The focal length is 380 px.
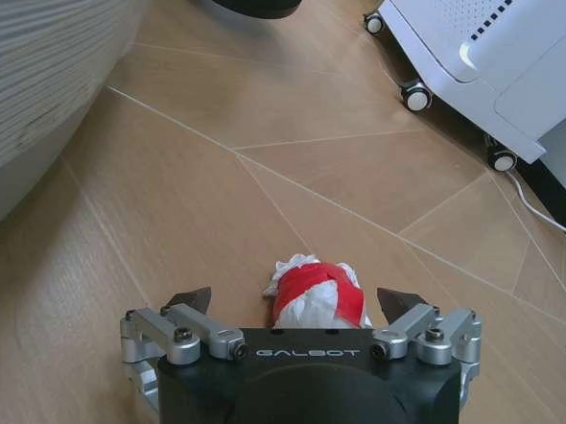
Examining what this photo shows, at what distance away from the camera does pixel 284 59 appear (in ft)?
1.830

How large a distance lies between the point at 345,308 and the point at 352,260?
0.446 feet

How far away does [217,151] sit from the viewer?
1.044 feet

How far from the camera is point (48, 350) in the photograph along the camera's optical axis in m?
0.159

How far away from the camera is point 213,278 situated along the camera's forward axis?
0.763ft

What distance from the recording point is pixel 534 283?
0.555 metres

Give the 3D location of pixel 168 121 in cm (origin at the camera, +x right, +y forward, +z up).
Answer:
(-9.5, 30.7, 7.5)

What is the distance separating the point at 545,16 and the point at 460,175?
0.295 meters

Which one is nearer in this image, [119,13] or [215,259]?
[119,13]

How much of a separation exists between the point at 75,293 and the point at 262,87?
33.9 cm

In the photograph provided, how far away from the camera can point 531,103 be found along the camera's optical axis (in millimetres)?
753

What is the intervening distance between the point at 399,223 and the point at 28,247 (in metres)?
0.355

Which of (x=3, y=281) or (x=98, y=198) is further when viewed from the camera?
(x=98, y=198)

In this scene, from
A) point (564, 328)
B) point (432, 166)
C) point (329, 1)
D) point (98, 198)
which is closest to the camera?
point (98, 198)

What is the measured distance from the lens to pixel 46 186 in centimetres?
20.7

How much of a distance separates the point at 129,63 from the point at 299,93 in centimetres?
24.0

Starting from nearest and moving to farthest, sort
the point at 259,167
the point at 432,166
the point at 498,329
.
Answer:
the point at 259,167 → the point at 498,329 → the point at 432,166

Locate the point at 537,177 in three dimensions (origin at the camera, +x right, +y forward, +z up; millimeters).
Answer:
(673, 996, 90)

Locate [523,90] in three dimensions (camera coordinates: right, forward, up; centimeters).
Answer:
(46.9, 73.5, 23.7)

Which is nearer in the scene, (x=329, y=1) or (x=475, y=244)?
(x=475, y=244)

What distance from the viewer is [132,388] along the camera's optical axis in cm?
16.8

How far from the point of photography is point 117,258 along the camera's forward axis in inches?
8.03

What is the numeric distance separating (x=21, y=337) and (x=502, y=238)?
640 millimetres
